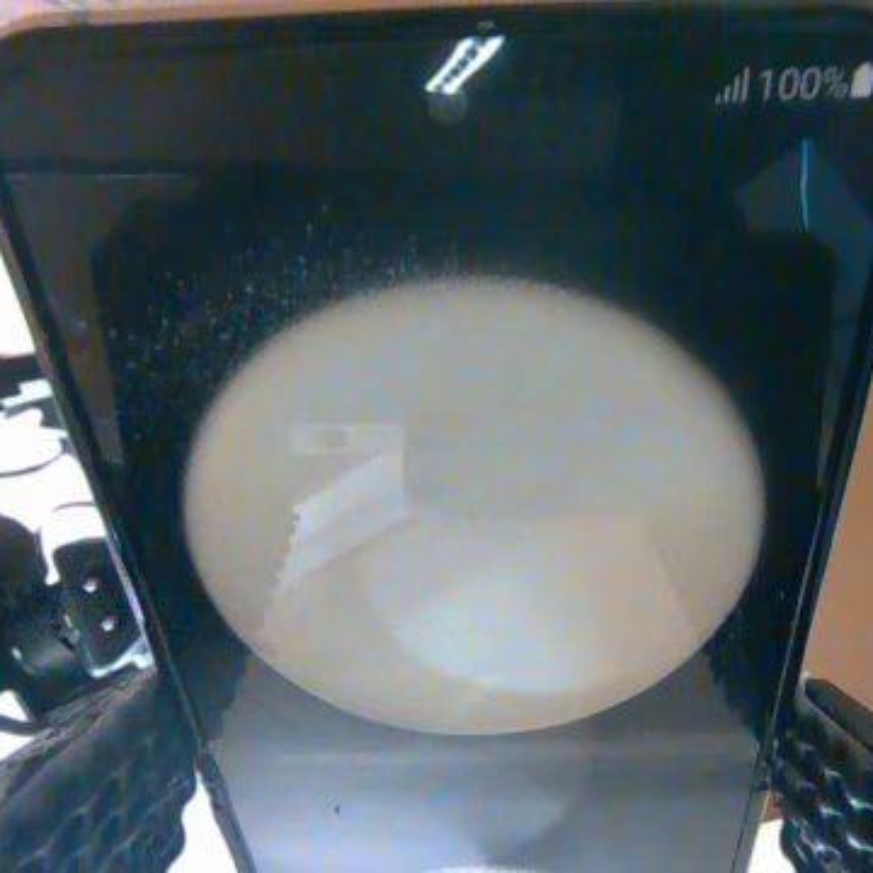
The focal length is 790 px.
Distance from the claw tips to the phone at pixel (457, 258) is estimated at 6 centimeters.
